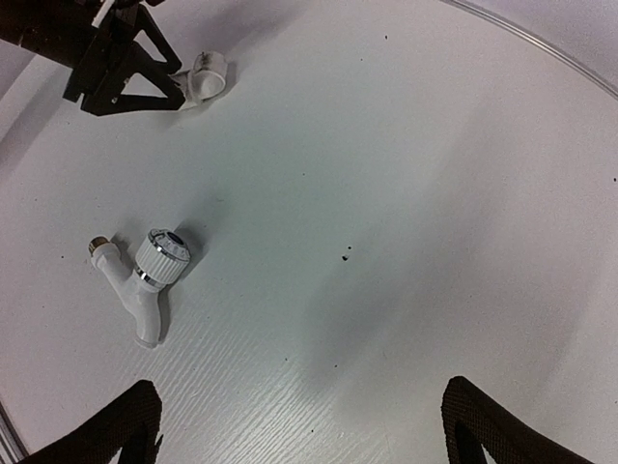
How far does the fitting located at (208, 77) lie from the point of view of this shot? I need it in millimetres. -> 277 millimetres
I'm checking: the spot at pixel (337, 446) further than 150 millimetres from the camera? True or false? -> True
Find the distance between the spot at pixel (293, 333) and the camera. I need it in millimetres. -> 227 millimetres
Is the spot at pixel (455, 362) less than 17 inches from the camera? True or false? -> True
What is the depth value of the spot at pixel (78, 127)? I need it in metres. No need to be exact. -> 0.34 metres
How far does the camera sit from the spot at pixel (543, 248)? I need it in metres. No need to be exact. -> 0.21 metres
